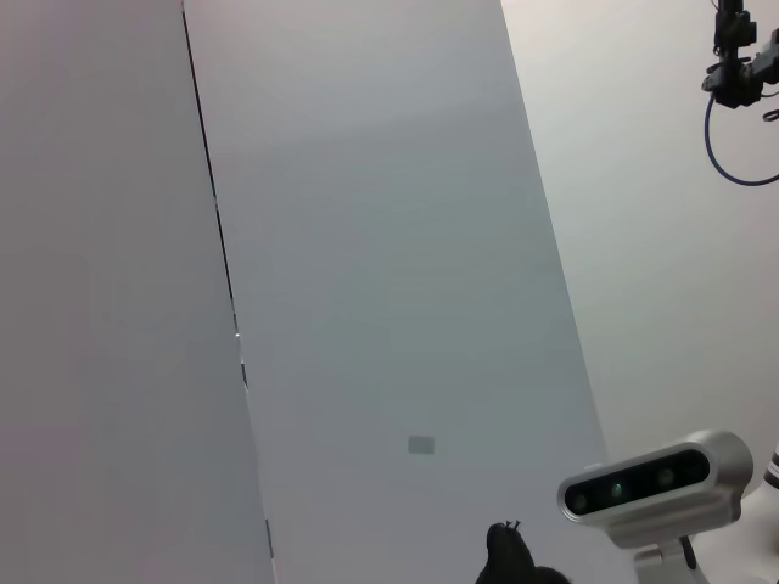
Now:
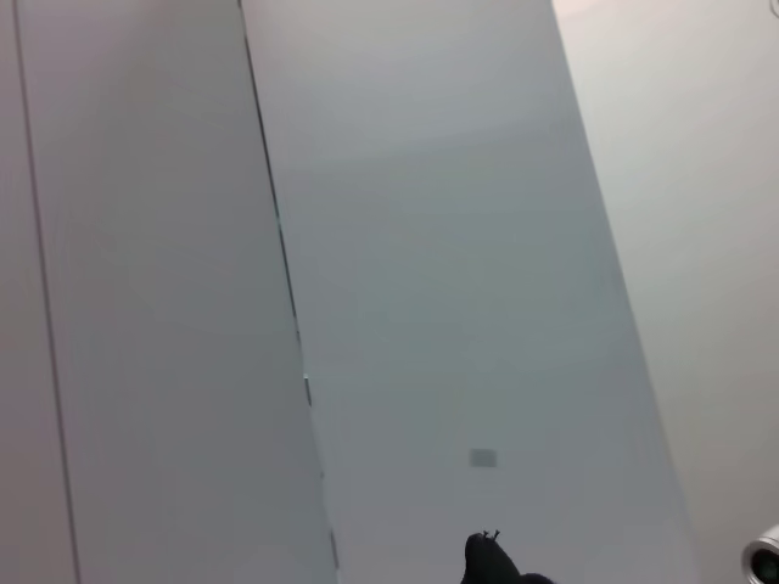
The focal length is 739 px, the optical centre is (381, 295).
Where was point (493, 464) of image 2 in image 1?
[430, 450]
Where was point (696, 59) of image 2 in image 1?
[635, 55]
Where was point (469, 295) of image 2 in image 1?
[409, 283]
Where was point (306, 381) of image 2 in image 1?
[242, 367]
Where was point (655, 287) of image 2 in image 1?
[591, 280]
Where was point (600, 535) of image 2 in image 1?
[534, 524]
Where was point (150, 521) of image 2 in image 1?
[73, 514]
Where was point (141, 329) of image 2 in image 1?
[66, 313]
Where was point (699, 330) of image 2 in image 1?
[632, 322]
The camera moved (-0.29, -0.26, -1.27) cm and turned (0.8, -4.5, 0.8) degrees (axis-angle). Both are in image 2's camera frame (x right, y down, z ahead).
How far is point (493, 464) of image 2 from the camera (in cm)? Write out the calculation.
In image 1: (430, 450)
Lens distortion: small
Without the rotation = (430, 450) rotated by (-0.8, 4.5, -0.8) degrees = (491, 461)
Disparity in y = 461 - 464 = -3 px, too small to triangulate
Depth by eye ≈ 87.0 cm
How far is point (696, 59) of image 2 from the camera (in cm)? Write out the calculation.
In image 1: (635, 55)
Lens distortion: small
Without the rotation = (635, 55) rotated by (-0.8, 4.5, -0.8) degrees = (697, 55)
Disparity in y = 55 - 59 = -4 px, too small to triangulate
Depth by eye ≈ 134.6 cm
